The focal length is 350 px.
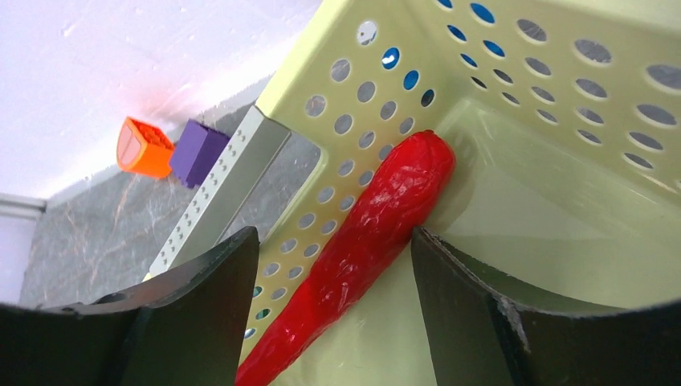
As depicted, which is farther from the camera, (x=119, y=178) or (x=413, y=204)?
(x=119, y=178)

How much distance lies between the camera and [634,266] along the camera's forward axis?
11.3 centimetres

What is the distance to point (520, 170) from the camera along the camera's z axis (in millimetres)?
140

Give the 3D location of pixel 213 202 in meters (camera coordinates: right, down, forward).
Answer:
(-0.044, 0.003, 0.122)

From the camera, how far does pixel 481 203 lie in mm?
147

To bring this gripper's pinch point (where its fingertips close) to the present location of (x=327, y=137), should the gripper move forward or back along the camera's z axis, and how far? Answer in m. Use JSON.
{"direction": "back", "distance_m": 0.022}

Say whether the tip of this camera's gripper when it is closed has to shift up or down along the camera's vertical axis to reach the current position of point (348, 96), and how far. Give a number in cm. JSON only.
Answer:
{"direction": "up", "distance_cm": 5.1}

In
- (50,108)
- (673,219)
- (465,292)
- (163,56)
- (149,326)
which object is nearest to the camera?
(149,326)

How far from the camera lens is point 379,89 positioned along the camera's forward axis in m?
0.13

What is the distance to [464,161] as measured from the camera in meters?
0.15

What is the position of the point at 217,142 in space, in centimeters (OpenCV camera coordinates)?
(-8.4, -3.6, 23.9)

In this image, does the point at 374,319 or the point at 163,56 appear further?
the point at 163,56

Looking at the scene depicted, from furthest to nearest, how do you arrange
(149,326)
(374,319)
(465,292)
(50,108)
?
(50,108)
(374,319)
(465,292)
(149,326)

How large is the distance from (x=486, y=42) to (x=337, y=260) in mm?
99

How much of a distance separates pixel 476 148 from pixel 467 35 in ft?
0.18

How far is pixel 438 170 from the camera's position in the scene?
0.14m

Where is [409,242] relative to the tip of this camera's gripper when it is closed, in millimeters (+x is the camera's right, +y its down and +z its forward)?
(35, 6, 13)

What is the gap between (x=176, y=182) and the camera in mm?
304

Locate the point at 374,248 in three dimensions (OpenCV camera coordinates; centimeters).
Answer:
(1.5, 2.3, 14.7)

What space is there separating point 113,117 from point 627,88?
0.39 meters

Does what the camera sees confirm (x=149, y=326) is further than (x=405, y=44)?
No

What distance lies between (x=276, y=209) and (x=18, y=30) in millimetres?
211

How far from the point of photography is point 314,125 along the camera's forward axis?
0.12 meters

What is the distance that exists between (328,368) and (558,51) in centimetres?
16.0

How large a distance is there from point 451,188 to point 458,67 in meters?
0.05

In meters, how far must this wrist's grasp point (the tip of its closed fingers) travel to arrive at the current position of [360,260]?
0.02

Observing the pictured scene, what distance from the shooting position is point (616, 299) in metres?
0.11
